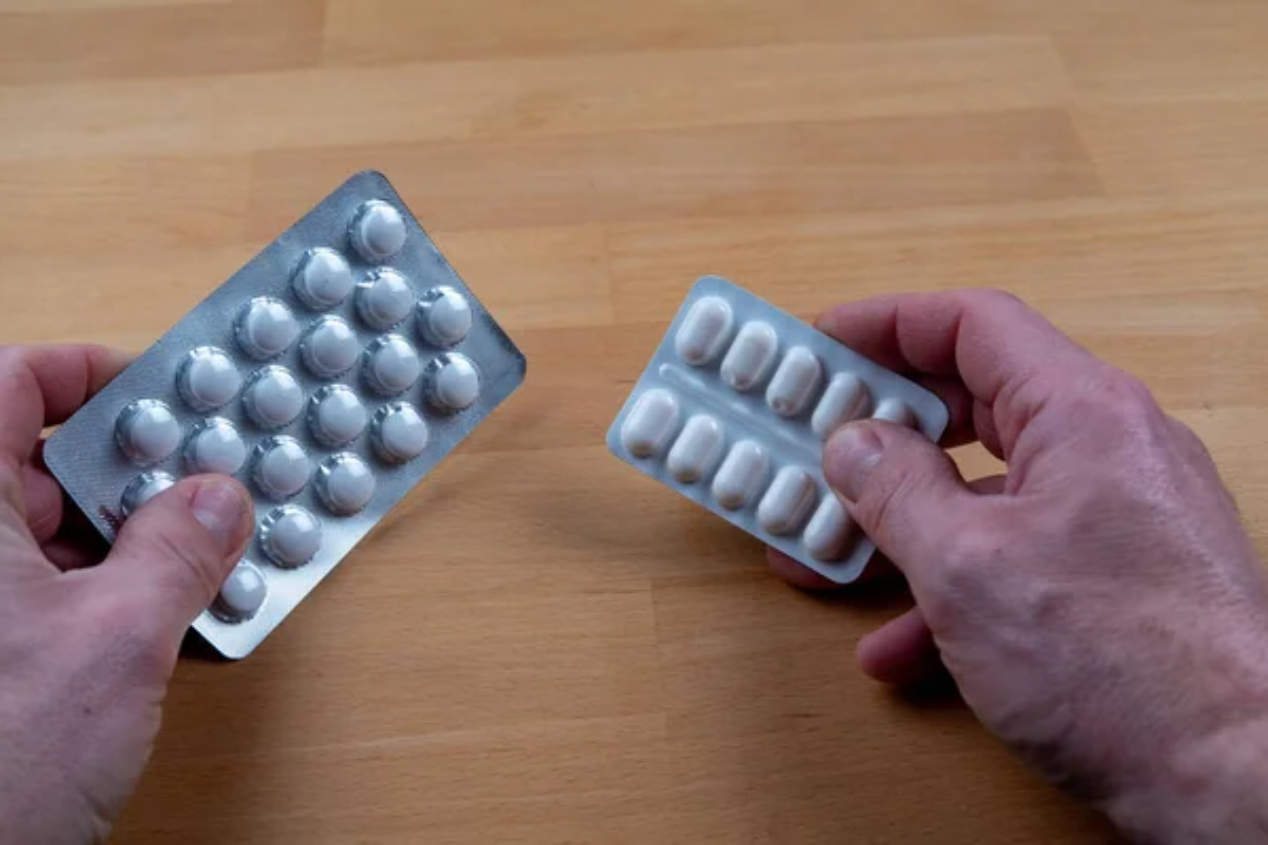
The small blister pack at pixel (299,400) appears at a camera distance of 17 inches.
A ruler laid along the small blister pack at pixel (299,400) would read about 4 inches.
